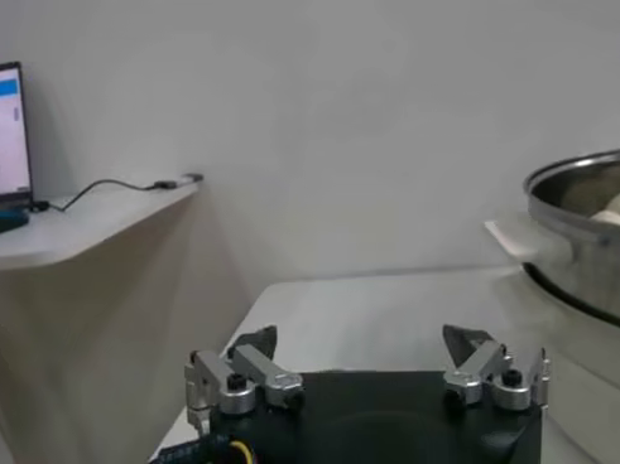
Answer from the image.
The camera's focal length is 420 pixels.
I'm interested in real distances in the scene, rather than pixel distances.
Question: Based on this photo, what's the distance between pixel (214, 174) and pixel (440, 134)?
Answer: ~0.400 m

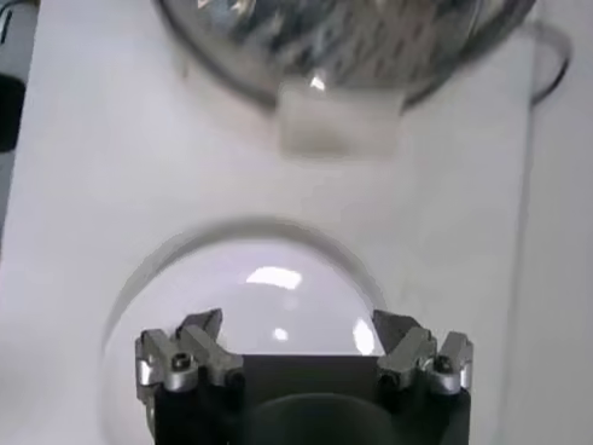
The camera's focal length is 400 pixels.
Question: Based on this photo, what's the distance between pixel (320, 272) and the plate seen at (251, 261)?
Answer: ~0.075 m

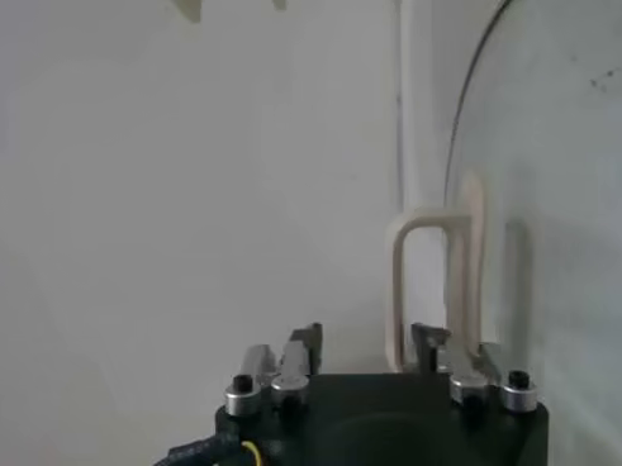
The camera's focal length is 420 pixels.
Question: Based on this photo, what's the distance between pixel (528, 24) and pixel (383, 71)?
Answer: ~0.408 m

